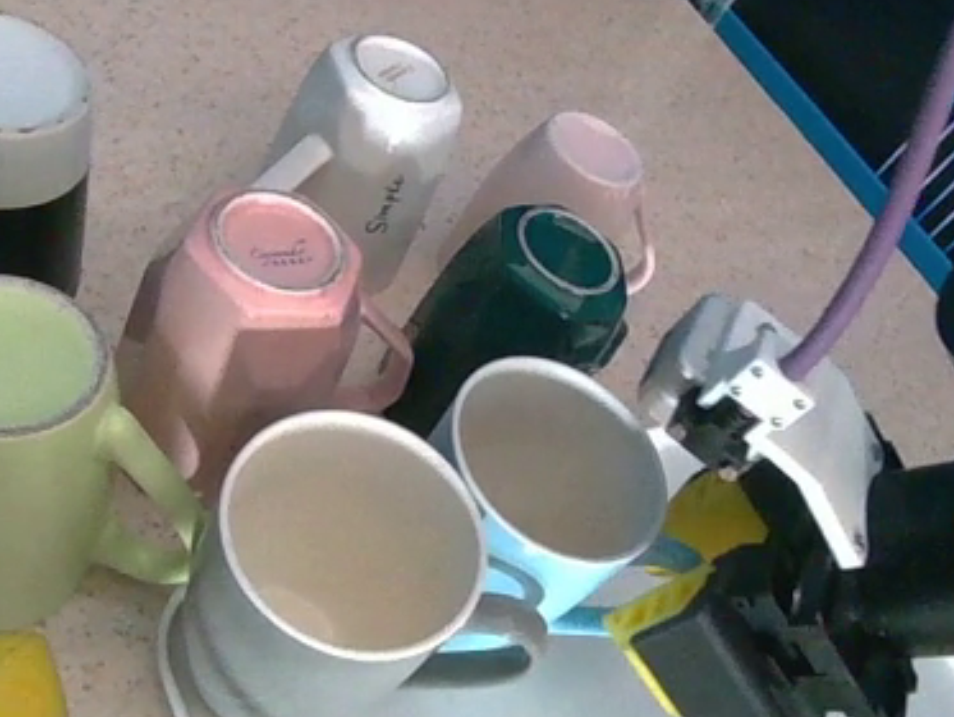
### Imagine looking back at the camera from the far side of the scene. Would the light-blue mug near (561, 462) be on your left or right compared to the white mug near (349, 562)?
left

### In the camera image, which way should you not move to go from the white mug near (349, 562) toward the light-blue mug near (561, 462), right or left?
left

